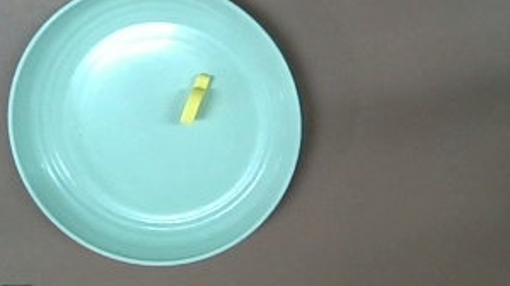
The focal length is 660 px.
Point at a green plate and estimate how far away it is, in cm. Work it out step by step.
Position in the image: (149, 188)
Edges: (9, 122), (301, 122)
Span in pixels = 301 - 9 = 292 px
Real span ~ 19.9 cm
Distance = focal length * real span / span in pixels = 660 * 19.9 / 292 = 45.0 cm
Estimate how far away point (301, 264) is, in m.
0.488
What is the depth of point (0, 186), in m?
0.482
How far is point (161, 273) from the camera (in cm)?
49.0
